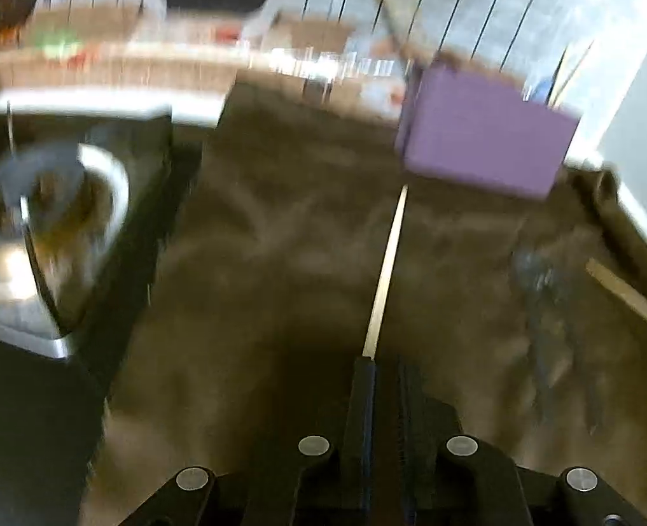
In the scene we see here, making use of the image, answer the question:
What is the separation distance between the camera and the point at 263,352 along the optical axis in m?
0.215

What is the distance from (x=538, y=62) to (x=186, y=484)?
0.519 meters

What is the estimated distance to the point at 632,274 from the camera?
0.320 metres

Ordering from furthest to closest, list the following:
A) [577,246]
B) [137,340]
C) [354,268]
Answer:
[577,246] > [354,268] > [137,340]

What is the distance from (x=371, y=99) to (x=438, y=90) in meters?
0.123

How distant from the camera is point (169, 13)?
375mm

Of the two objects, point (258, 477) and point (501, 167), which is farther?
point (501, 167)

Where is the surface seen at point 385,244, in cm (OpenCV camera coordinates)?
(4.7, -1.4, 29.3)

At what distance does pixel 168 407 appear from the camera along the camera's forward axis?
0.581 ft

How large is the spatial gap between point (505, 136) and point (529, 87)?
13.6 centimetres

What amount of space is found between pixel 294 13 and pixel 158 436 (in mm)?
422

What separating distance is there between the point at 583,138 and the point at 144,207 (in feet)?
1.792

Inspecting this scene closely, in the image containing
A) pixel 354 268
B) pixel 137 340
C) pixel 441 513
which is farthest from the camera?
pixel 354 268

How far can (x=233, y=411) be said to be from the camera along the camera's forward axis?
18.7 cm

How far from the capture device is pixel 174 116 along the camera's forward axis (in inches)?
15.42

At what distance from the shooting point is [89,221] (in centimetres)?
25.8

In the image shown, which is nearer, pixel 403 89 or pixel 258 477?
pixel 258 477

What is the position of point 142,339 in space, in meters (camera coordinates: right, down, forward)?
(-0.102, 0.042, 0.199)

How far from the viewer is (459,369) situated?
0.753 ft

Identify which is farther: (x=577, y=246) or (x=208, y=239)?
(x=577, y=246)

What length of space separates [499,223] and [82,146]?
0.412 metres

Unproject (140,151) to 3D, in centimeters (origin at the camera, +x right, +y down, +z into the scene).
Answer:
(-15.8, -9.3, 29.8)

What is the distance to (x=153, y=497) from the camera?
0.063 m
